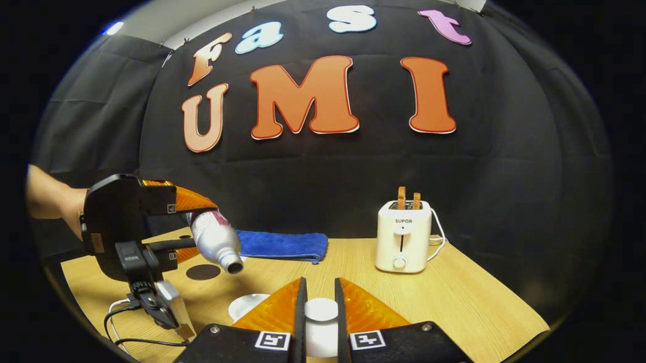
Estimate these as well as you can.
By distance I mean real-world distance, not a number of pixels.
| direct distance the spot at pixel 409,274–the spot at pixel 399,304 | 4.5 in |
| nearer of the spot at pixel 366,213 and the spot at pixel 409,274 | The spot at pixel 409,274 |
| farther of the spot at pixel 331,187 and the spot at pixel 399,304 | The spot at pixel 331,187 |
